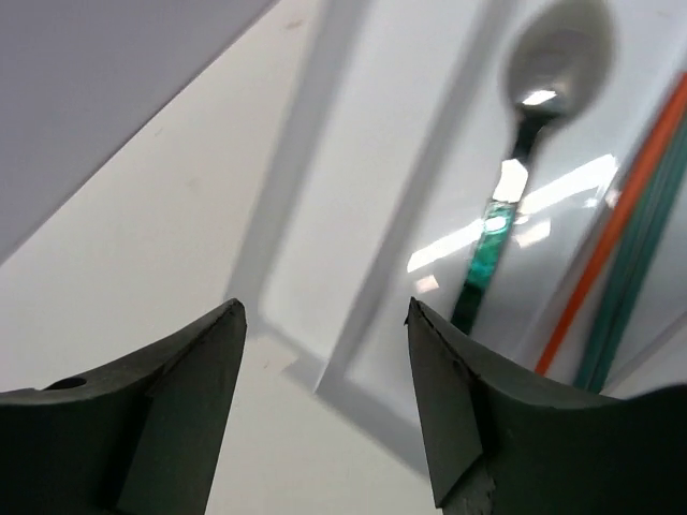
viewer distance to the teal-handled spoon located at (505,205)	21.9 centimetres
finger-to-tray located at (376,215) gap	11.8 centimetres
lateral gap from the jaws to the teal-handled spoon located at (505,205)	right by 9.0 centimetres
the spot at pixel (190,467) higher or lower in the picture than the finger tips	lower
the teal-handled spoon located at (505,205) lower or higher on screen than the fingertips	higher
